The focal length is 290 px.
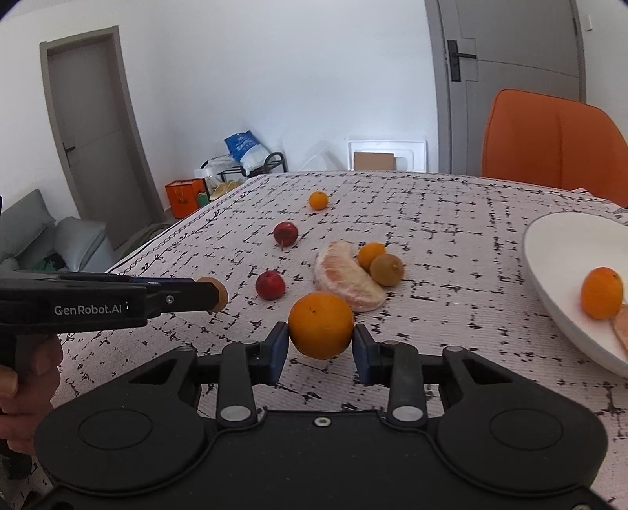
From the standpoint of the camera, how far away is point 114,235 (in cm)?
213.4

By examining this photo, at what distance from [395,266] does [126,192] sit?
2744mm

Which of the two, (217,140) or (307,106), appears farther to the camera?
(217,140)

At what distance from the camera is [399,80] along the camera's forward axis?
53.02 inches

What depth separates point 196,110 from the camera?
1933 millimetres

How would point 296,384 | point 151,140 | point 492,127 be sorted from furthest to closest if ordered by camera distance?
1. point 151,140
2. point 492,127
3. point 296,384

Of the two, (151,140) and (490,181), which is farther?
(151,140)

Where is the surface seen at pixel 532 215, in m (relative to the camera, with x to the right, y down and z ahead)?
(0.253, -0.053, 0.285)

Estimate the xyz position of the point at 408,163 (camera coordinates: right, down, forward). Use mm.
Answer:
(489, -551, 1574)

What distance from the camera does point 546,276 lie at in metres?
0.183

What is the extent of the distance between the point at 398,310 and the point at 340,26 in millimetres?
1721

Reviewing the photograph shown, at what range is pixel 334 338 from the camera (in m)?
0.130

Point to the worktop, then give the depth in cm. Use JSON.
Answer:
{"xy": [451, 250], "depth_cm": 25.5}

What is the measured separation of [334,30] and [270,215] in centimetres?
155.2

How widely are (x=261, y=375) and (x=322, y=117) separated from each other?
1808mm

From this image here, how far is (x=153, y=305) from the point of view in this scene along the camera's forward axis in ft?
0.401

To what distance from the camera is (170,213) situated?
99.98 inches

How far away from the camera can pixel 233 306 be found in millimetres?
240
